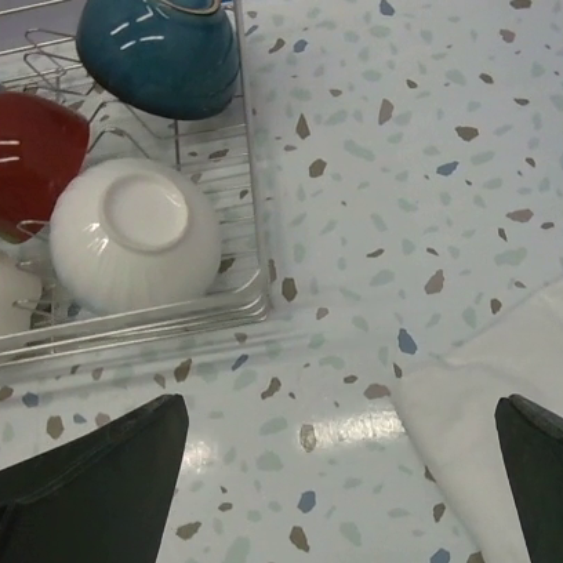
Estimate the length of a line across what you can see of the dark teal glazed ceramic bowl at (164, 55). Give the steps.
True size: about 11.3 cm
Opposite edges: (82, 60), (239, 60)
Size in pixels = 239 - 82 = 157 px
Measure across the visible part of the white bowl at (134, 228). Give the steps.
True size: about 10.7 cm
Opposite edges: (50, 248), (215, 219)
Size in pixels = sqrt((215 - 50)^2 + (248 - 219)^2) = 168 px
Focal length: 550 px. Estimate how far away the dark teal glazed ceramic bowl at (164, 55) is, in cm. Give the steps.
Depth = focal length * true size / size in pixels = 550 * 11.3 / 157 = 39.6 cm
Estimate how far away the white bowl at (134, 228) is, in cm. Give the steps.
Depth = focal length * true size / size in pixels = 550 * 10.7 / 168 = 35.0 cm
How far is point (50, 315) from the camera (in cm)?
44.2
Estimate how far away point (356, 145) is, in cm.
46.9
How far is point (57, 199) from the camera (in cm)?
38.5
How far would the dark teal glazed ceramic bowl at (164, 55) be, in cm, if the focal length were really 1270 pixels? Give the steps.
Depth = focal length * true size / size in pixels = 1270 * 11.3 / 157 = 91.4 cm
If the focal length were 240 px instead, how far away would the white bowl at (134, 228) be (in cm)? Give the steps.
Depth = focal length * true size / size in pixels = 240 * 10.7 / 168 = 15.3 cm
